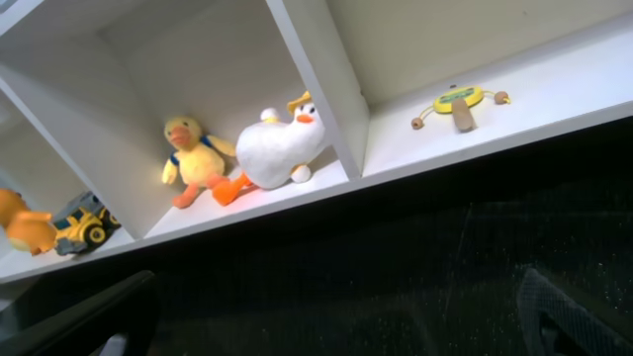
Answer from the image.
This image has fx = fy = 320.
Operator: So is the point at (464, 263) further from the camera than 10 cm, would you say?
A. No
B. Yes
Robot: B
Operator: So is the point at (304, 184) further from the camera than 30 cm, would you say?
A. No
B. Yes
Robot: B
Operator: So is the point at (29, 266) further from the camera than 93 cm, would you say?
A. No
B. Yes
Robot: A
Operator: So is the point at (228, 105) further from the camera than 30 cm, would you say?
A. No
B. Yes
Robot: B
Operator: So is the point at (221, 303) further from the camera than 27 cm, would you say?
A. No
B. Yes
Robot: B
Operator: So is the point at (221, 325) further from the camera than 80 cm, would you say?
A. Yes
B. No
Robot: B
